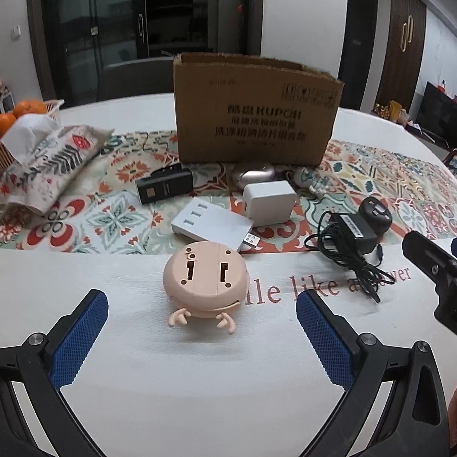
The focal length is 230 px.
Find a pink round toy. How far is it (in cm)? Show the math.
Pixel: (205, 276)
Opposite edges: (163, 280), (247, 291)
Size in pixels = √((247 − 163)² + (291 − 280)²) = 85 px
True size ≈ 6.6 cm
Distance from the camera = focal length × true size ÷ size in pixels = 230 × 6.6 ÷ 85 = 17.9 cm
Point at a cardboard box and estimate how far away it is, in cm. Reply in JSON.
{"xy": [240, 108], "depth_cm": 26.1}
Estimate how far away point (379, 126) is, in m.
0.541
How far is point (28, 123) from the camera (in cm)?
24.1
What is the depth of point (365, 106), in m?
2.032
